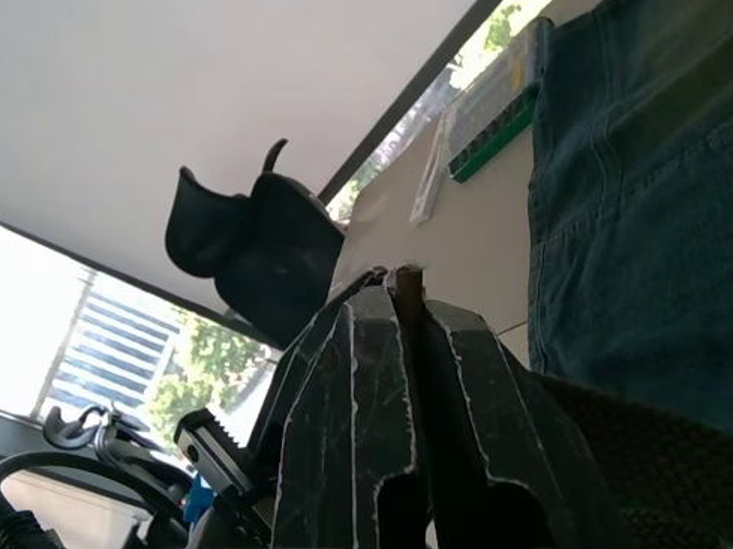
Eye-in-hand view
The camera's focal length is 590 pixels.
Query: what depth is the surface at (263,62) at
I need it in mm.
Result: 946 mm
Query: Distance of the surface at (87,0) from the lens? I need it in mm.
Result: 912 mm
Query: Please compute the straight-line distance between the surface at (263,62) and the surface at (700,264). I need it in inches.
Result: 32.1 in
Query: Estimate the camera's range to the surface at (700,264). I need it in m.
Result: 0.283 m
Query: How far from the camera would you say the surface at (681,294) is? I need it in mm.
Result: 287 mm
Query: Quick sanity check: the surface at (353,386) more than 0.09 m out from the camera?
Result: No
